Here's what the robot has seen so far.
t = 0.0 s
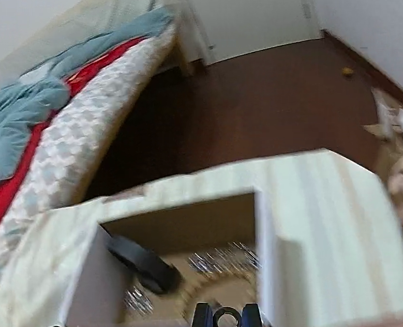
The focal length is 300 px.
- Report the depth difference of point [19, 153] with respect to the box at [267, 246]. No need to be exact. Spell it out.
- Four hundred ninety-two millimetres.
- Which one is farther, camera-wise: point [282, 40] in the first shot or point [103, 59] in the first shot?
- Point [282, 40] in the first shot.
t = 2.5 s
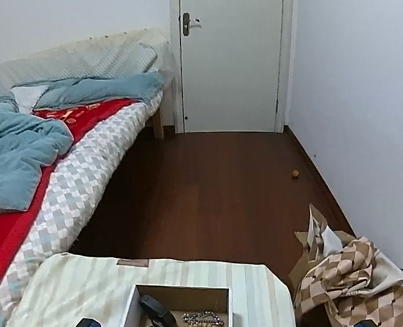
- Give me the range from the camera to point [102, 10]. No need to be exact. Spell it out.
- Two thousand eighty-seven millimetres.
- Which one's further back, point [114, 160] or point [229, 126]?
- Point [229, 126].
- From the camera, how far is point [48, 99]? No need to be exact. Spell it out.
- Two thousand twenty-seven millimetres.
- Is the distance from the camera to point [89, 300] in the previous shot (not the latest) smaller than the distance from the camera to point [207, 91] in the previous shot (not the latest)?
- Yep.
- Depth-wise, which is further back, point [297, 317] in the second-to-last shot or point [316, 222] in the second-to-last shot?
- Point [316, 222] in the second-to-last shot.
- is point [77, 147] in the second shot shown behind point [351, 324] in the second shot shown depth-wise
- Yep.
